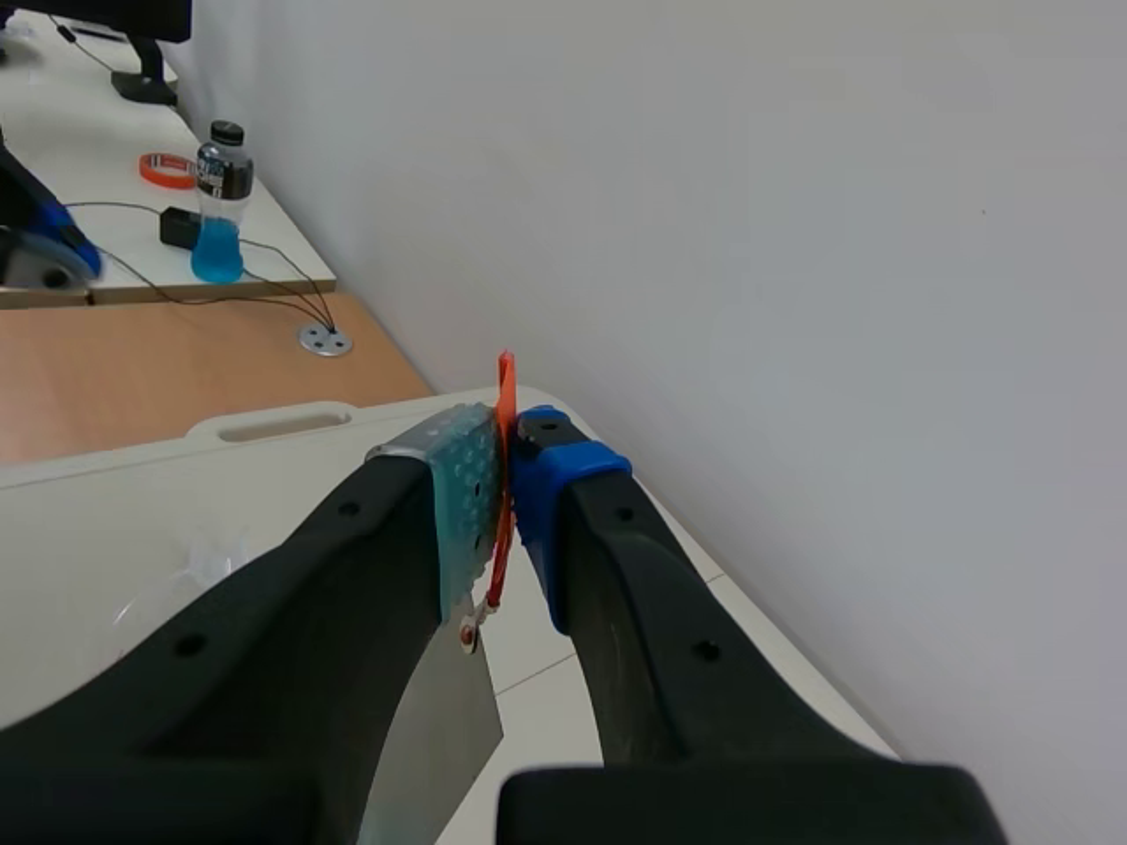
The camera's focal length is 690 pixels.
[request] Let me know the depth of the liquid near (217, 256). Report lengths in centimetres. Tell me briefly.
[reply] It's about 99.7 cm away.
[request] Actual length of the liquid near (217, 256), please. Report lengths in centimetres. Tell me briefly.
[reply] I make the liquid near (217, 256) about 9.1 cm.
